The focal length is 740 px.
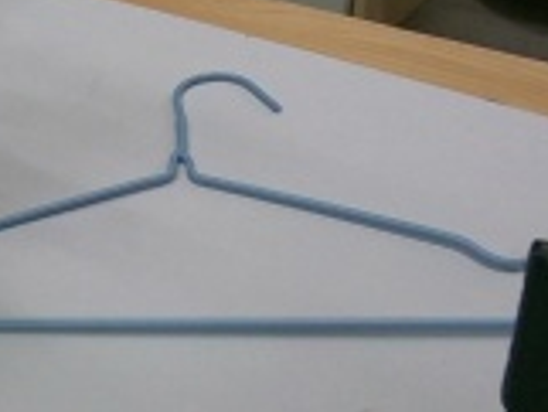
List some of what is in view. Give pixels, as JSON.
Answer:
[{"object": "hanger", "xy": [168, 325]}]

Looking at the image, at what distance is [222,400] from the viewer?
0.269m

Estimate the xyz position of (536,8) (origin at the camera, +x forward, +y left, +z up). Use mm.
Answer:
(1896, -584, 455)

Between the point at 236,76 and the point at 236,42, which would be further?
the point at 236,42

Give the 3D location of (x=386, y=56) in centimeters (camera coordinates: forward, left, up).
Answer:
(51.2, -6.9, 9.7)

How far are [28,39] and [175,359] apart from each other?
296 mm

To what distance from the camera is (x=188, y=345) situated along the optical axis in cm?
28.8

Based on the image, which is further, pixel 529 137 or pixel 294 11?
pixel 294 11

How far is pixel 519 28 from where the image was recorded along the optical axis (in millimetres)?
1816

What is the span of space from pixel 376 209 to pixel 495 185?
0.058 metres

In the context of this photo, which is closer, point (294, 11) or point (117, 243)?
point (117, 243)

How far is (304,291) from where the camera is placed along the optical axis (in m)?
0.315

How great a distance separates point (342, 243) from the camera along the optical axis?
0.340 meters

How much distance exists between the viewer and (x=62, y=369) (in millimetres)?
273

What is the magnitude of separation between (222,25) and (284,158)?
0.638 ft

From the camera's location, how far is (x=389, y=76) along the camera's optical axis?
0.452 m

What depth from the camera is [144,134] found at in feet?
1.313

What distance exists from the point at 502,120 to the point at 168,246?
0.194 metres
